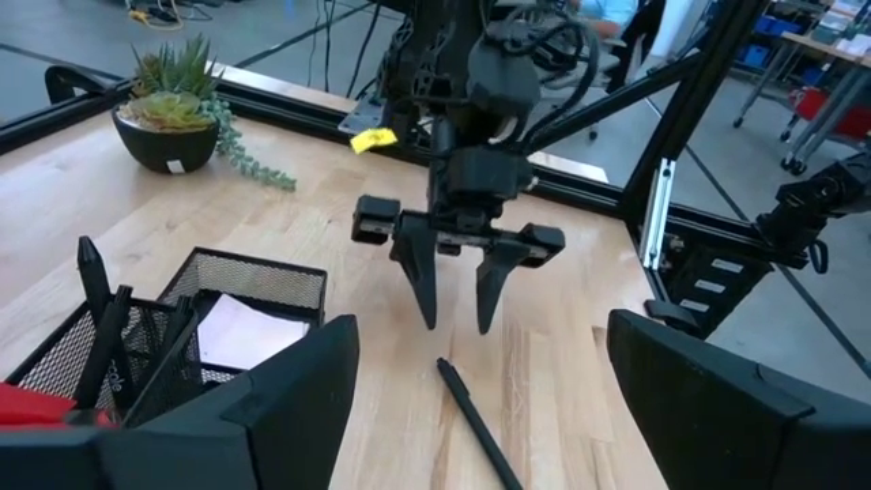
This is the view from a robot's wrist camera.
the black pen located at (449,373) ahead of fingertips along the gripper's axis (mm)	195
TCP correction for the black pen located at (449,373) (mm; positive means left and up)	(+2, -154)
